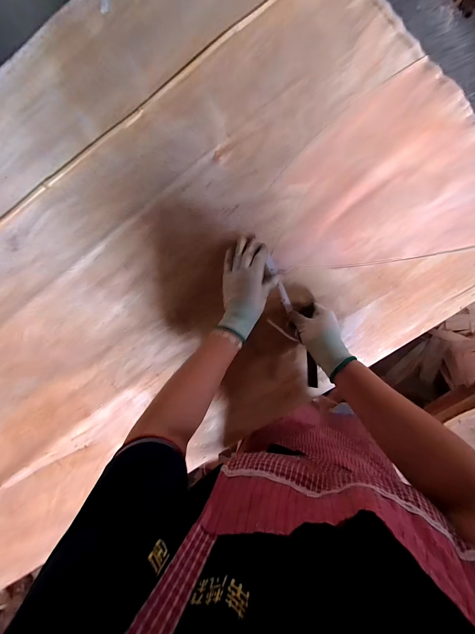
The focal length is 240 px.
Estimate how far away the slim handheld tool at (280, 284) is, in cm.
47.1
